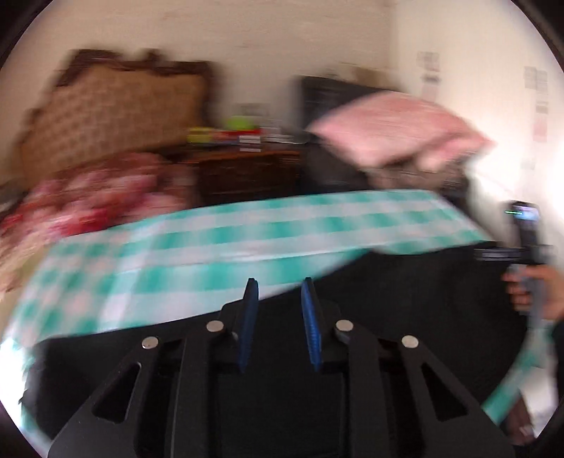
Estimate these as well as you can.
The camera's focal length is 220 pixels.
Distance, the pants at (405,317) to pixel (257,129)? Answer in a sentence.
The distance is about 48.0 inches.

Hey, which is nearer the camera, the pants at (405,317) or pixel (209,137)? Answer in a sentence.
The pants at (405,317) are nearer.

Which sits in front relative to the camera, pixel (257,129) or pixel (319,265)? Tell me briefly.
Closer: pixel (319,265)

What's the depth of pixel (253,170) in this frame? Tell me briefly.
About 42.2 inches.

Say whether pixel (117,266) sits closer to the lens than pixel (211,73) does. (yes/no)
yes

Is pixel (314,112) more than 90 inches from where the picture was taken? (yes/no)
no

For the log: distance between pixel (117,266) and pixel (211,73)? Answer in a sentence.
I get 49.8 inches.

